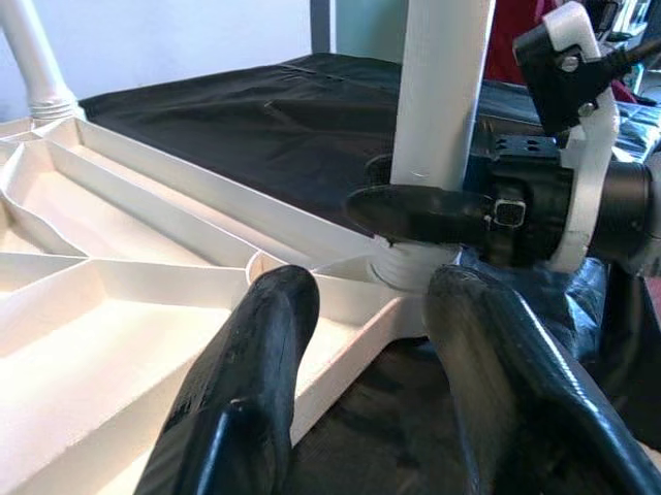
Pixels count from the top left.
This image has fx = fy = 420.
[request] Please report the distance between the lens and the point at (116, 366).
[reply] 20 cm
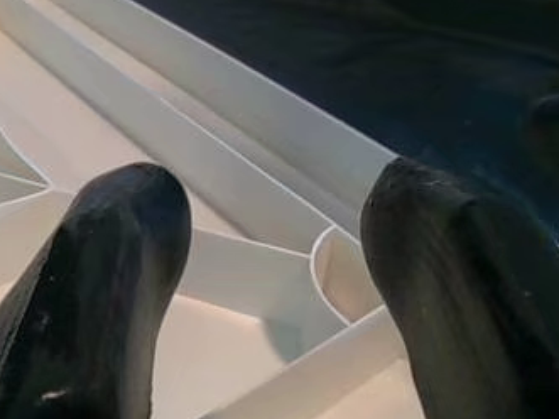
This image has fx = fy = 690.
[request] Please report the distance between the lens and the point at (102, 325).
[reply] 7 cm
